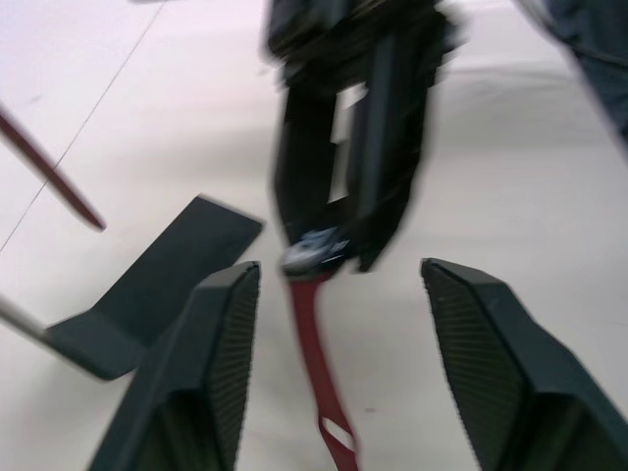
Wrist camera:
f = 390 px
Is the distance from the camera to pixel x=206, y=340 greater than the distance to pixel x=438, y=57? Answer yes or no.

No

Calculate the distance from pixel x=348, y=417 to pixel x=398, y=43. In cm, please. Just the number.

11.4

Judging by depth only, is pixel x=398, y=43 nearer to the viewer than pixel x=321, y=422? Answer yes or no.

Yes

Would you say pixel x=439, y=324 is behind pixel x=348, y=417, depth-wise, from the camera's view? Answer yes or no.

No

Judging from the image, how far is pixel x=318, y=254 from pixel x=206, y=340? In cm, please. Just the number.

5.1

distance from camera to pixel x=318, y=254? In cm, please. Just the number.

10.9

